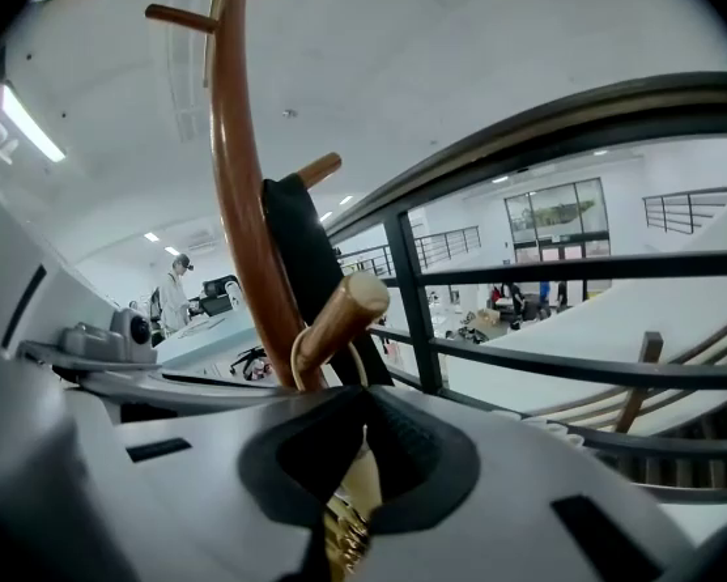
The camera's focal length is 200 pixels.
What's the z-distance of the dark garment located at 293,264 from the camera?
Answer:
Looks like 0.12 metres.
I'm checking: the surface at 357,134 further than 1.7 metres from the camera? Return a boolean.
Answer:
true
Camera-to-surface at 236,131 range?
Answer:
About 0.09 metres.
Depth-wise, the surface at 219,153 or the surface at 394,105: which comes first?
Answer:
The surface at 219,153 is the nearer one.
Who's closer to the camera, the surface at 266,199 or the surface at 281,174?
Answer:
That's the surface at 266,199.
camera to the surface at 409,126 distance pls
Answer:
Depth: 2.84 metres.
